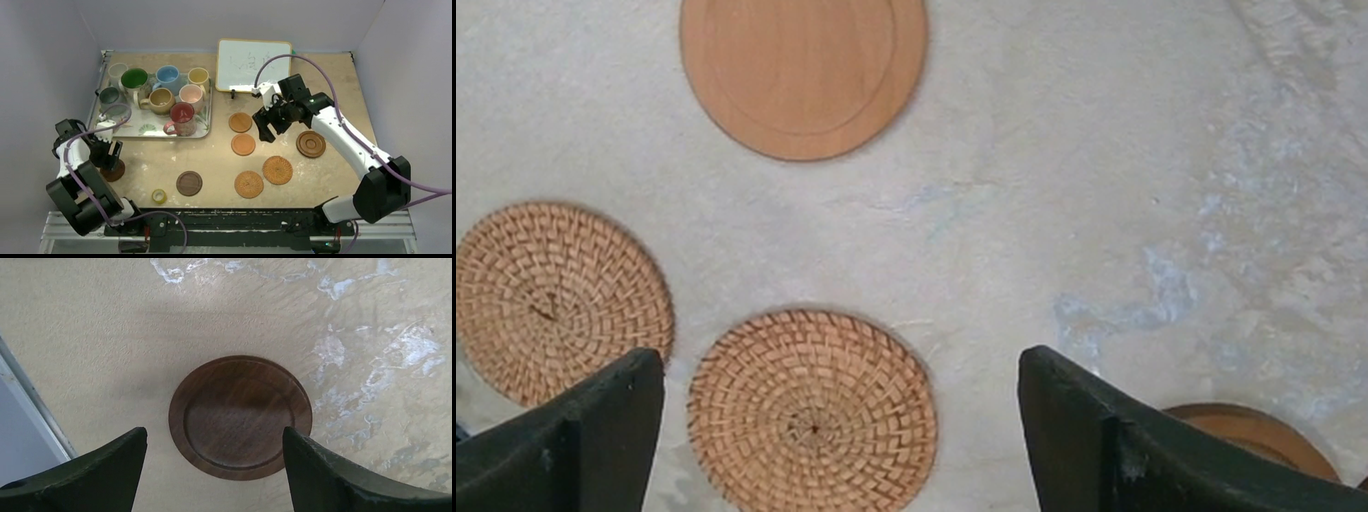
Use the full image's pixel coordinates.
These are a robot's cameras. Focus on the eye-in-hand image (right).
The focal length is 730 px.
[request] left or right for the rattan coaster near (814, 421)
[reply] left
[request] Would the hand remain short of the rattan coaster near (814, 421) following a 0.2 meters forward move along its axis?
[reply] no
